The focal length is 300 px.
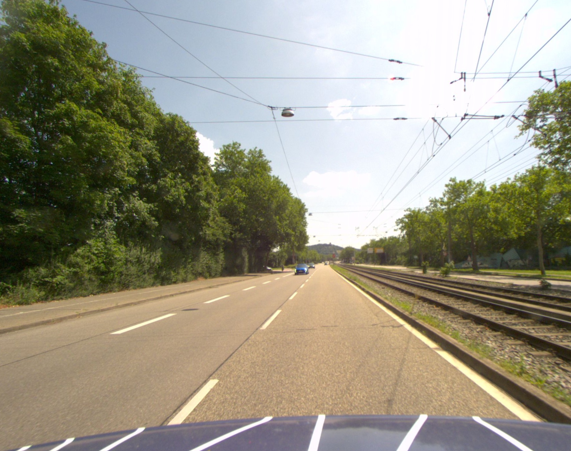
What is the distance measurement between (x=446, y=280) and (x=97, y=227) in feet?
75.5

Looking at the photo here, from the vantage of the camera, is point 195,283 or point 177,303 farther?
point 195,283

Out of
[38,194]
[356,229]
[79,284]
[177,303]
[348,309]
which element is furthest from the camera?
[356,229]

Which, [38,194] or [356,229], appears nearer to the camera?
[38,194]

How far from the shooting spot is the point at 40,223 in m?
14.8

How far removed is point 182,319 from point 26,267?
1070cm

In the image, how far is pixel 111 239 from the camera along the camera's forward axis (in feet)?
60.2

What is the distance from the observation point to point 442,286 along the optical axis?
53.8 ft

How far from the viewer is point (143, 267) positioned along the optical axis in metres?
20.8

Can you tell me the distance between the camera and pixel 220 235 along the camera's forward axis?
33.5m

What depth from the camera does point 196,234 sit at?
27.8 m

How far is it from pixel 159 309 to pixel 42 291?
555cm

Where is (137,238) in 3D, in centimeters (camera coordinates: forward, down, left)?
(2118, 101, 950)

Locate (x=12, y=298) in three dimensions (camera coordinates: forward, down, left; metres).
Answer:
(13.20, 3.02, 10.74)

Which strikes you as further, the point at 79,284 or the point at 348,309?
the point at 79,284

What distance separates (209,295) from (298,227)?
136 feet

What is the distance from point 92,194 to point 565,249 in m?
63.8

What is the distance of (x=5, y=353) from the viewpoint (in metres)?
6.92

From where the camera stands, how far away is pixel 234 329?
787 centimetres

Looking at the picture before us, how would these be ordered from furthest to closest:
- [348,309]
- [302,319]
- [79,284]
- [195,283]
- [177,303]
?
[195,283]
[79,284]
[177,303]
[348,309]
[302,319]

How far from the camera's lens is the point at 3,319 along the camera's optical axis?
1055 centimetres

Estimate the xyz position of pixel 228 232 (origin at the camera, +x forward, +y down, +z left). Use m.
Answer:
(34.85, 0.97, 6.08)

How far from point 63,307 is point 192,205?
513 inches
